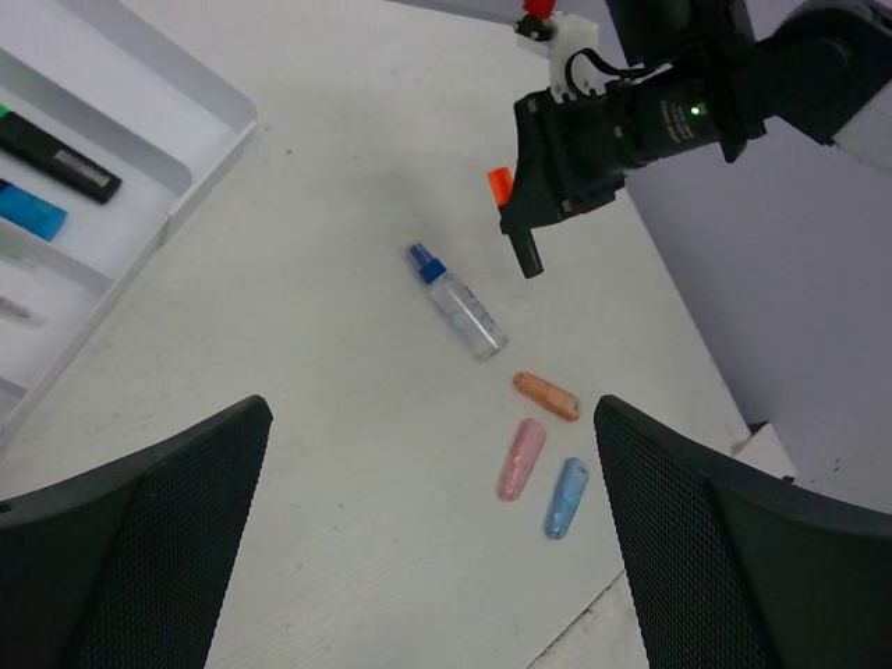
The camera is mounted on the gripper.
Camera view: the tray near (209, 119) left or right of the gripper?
Left for the tray near (209, 119).
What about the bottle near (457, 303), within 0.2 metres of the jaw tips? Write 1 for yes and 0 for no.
0
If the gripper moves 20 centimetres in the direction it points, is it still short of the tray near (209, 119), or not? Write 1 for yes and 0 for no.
1
